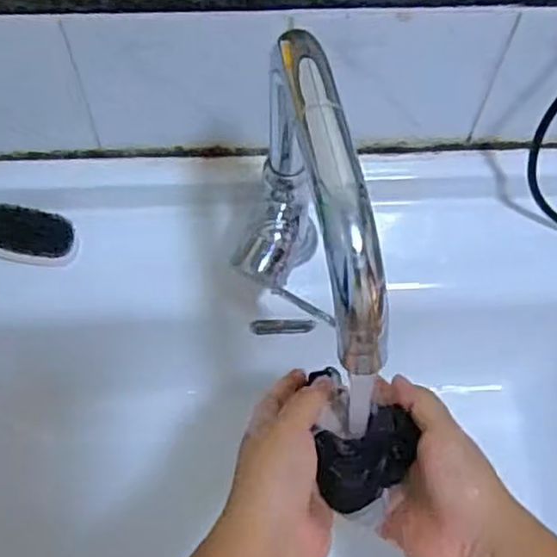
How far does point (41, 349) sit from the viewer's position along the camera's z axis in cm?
56.1

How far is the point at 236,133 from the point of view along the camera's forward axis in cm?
53.6

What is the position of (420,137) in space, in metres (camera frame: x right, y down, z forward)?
(0.115, -0.115, 0.564)

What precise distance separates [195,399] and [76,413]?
0.102 m

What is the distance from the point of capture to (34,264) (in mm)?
546

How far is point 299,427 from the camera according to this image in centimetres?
37.6

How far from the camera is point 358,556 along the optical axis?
1.923 ft

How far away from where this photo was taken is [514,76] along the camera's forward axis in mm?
513

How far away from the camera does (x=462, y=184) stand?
58.5cm

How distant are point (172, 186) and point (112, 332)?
0.135 meters

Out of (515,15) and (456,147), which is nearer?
(515,15)

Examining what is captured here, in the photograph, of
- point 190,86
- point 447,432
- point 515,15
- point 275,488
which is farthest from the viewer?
point 190,86

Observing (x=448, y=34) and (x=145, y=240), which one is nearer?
(x=448, y=34)

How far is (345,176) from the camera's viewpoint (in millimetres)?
297

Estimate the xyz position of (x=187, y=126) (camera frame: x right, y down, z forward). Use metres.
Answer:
(-0.072, -0.118, 0.539)

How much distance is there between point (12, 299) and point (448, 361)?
0.393 m

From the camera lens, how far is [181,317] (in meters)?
0.581

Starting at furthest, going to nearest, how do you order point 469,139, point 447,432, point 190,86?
point 469,139 > point 190,86 > point 447,432

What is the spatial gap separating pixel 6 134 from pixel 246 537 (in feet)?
1.228

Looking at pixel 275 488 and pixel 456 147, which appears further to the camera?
pixel 456 147

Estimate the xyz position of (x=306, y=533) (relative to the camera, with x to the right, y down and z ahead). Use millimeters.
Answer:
(15, 133, 355)

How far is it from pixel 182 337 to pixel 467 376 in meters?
0.269

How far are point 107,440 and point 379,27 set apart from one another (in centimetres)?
39.5
